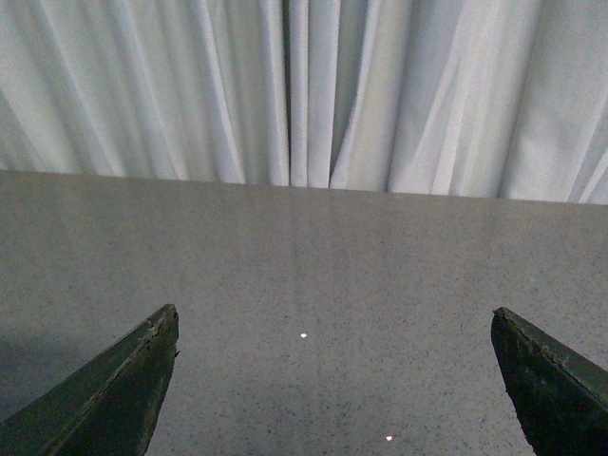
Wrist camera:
* **the surface at column 194, row 96/the surface at column 277, row 74 farther from lens:** the surface at column 194, row 96
* **farther item, the surface at column 393, row 97 vs the surface at column 485, row 426:** the surface at column 393, row 97
* **straight-line distance the surface at column 310, row 252 to the surface at column 499, row 187:** 35 cm
* **the surface at column 499, row 187 vs the surface at column 471, row 58 farther:** the surface at column 499, row 187
* **line length the surface at column 194, row 96 to the surface at column 277, row 74:** 17 cm
* **lens-to-surface at column 310, row 252 distance:** 52 cm
* **the surface at column 393, row 97 to the surface at column 471, row 58 dist:** 12 cm
